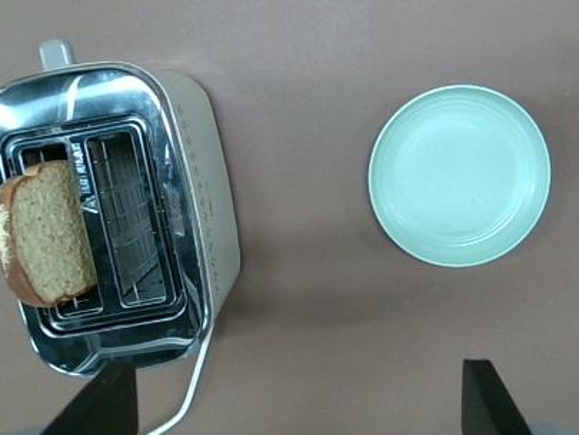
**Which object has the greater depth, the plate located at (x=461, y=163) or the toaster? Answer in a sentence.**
Between the plate located at (x=461, y=163) and the toaster, the more distant from the lens is the plate.

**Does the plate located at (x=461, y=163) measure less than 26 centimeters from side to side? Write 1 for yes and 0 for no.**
1

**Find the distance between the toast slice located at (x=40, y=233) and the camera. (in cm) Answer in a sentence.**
The z-distance from the camera to the toast slice located at (x=40, y=233) is 41.1 centimeters.

